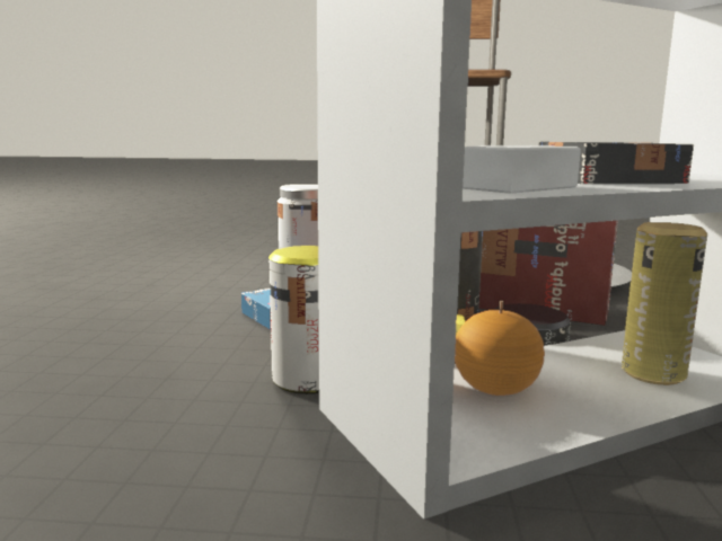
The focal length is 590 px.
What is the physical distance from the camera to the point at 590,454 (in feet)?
1.353

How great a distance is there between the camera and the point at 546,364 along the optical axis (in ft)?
1.801

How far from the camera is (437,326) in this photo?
12.93 inches

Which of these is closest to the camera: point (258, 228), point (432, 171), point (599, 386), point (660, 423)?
point (432, 171)

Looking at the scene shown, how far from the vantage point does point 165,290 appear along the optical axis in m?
0.860

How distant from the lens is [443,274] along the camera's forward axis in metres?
0.323

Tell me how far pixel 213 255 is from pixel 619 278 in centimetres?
70.0

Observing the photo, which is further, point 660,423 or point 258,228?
point 258,228

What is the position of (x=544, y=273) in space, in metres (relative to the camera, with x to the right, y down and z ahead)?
(0.228, 0.004, 0.736)

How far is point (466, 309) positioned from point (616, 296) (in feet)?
0.991

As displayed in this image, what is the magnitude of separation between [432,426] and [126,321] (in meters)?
0.496

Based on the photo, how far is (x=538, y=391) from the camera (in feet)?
1.610

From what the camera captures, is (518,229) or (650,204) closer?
(650,204)

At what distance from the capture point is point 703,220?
577 mm

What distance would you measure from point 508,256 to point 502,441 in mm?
377

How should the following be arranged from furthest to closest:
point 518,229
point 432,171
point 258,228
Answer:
point 258,228 → point 518,229 → point 432,171

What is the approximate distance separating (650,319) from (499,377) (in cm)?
14.9

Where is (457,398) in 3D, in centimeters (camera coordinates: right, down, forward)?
(7.8, 10.3, 47.7)

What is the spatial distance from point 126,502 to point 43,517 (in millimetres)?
46

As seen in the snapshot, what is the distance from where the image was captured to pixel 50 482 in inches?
15.21

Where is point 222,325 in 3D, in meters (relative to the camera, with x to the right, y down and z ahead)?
(-0.165, 0.065, 0.706)

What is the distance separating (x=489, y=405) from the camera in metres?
0.465

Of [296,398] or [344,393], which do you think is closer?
[344,393]
